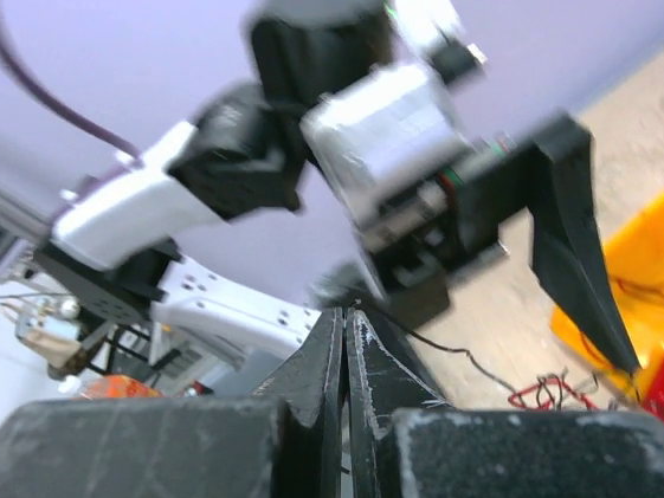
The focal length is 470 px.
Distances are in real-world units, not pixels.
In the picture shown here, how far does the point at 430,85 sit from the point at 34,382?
9.513 feet

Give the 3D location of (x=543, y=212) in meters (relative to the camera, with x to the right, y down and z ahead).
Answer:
(0.095, -0.016, 0.206)

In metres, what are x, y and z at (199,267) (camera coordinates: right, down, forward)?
(-0.140, 0.020, 0.497)

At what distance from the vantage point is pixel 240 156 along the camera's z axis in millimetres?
268

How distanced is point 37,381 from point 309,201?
7.910 feet

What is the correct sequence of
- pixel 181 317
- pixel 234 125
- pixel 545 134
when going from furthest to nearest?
pixel 181 317 > pixel 234 125 > pixel 545 134

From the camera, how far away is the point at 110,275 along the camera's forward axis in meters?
0.439

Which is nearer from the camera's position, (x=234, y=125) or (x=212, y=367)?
(x=234, y=125)

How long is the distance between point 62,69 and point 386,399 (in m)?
0.658

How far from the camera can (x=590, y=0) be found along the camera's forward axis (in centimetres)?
68.3

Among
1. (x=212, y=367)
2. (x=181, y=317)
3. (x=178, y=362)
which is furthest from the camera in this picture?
(x=178, y=362)

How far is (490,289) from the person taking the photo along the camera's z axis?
619mm

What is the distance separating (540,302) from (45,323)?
1674 millimetres

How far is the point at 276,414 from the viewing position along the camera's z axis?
1.40 inches

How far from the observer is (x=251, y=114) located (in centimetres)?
27.8

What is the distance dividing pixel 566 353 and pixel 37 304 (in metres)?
1.742

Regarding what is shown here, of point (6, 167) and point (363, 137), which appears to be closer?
point (363, 137)

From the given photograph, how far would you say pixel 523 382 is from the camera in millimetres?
514

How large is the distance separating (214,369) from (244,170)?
0.698 m

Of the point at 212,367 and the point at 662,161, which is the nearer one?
the point at 662,161

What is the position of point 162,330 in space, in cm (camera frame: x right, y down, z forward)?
(-44.3, 21.5, 122.9)

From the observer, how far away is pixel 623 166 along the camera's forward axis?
1.978ft

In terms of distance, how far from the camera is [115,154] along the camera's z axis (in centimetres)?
64.1
